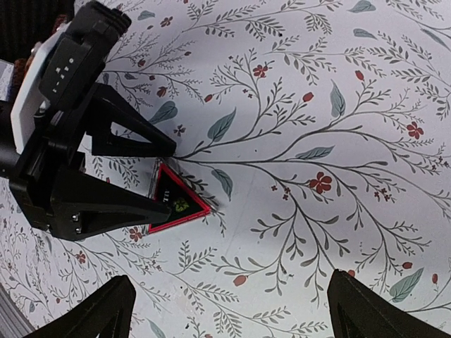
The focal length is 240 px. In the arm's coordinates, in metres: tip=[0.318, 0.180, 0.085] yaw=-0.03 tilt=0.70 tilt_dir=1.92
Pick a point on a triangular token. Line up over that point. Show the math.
Triangular token: pixel (188, 207)
Going straight down, the gripper lands at: (261, 259)
Error right in the picture ≈ -0.056 m
Error up in the picture ≈ 0.040 m
Picture right, in the arm's axes = (cos(yaw), sin(yaw)) = (cos(-0.03), sin(-0.03)) = (1.000, -0.030)
Picture up, in the arm's axes = (-sin(yaw), cos(yaw)) = (0.030, 1.000)
Move = error right * picture right + error up * picture up = -0.056 * (1.000, -0.030) + 0.040 * (0.030, 1.000) = (-0.055, 0.042) m
New position = tip + move = (0.318, 0.180) + (-0.055, 0.042) = (0.263, 0.222) m
Length of the move = sqrt((-0.055)^2 + 0.042^2) = 0.069 m
Lined up before moving (within 0.02 m)? 0.069 >= 0.02, so no
